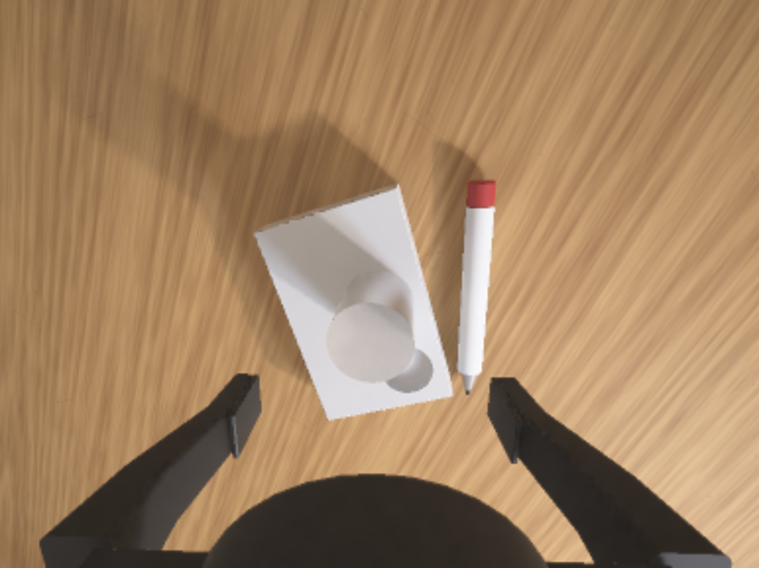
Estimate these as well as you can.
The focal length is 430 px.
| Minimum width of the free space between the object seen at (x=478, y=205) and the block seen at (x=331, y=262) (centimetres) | 0.6 cm |
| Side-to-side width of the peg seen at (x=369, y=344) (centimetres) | 3.8 cm |
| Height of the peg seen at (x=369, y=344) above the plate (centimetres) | 4.8 cm |
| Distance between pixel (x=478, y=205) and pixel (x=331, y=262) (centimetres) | 7.9 cm |
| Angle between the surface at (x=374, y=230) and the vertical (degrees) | 90 degrees |
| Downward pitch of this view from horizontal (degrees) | 72 degrees |
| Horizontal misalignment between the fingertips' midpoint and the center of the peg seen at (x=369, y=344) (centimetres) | 1.3 cm |
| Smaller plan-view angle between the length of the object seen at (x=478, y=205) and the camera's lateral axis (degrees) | 89 degrees |
